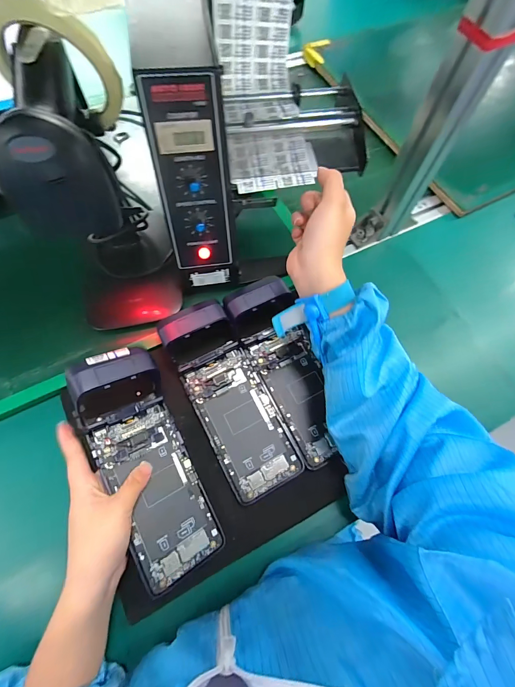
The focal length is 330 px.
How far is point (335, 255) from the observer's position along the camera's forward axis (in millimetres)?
295

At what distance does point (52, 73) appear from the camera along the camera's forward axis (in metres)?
0.24

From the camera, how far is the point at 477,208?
0.51m

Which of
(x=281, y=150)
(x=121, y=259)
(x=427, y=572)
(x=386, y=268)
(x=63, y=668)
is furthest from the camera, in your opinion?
(x=386, y=268)

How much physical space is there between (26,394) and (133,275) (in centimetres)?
18.6

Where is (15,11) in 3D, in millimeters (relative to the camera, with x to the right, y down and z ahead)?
(-178, -244, 240)

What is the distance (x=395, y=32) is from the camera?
2.938 feet

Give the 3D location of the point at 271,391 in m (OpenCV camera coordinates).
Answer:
(0.017, 0.056, 0.385)

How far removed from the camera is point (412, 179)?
39.6 centimetres

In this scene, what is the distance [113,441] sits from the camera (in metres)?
0.33

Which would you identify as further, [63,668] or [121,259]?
[121,259]

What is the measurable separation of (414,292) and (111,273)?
44.7 centimetres

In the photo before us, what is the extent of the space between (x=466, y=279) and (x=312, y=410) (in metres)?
0.34

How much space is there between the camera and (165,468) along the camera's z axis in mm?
339

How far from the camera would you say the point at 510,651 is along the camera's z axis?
0.14m

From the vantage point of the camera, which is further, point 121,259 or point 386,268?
point 386,268

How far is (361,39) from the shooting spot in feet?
3.11

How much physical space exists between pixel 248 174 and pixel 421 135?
204 millimetres

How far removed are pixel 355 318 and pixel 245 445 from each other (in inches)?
7.31

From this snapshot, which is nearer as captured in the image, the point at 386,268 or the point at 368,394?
the point at 368,394

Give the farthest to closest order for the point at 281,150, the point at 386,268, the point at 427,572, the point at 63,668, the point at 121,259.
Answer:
the point at 386,268 → the point at 121,259 → the point at 281,150 → the point at 63,668 → the point at 427,572

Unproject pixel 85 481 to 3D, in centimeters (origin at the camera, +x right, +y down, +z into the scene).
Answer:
(-15.5, 12.3, 30.1)

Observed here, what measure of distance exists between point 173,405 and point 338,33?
3.975 feet
